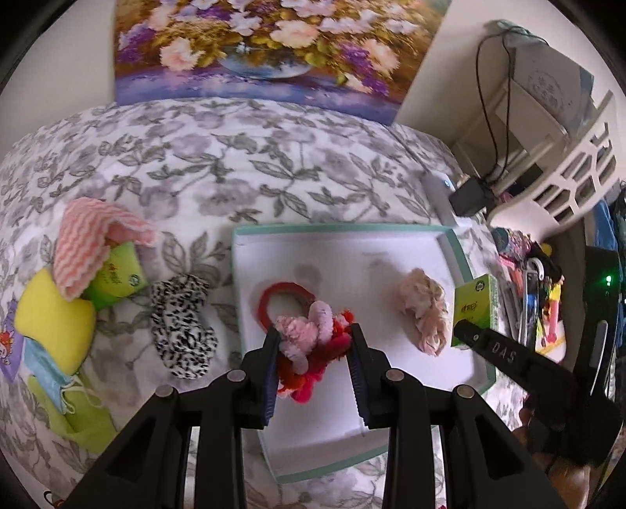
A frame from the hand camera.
true distance the point at (488, 319) to the point at (310, 440) = 7.4 in.
distance between the point at (190, 286) and the point at (281, 160) = 8.2 in.
the point at (125, 262) camera range = 6.8 in.
depth to the point at (276, 78) = 12.8 in.
the point at (171, 224) depth (from camera) = 8.9 in.
farther from viewpoint the point at (310, 440) vs the point at (281, 160) = The point at (281, 160).
est. distance the point at (171, 224) to the point at (125, 262) = 2.8 in.
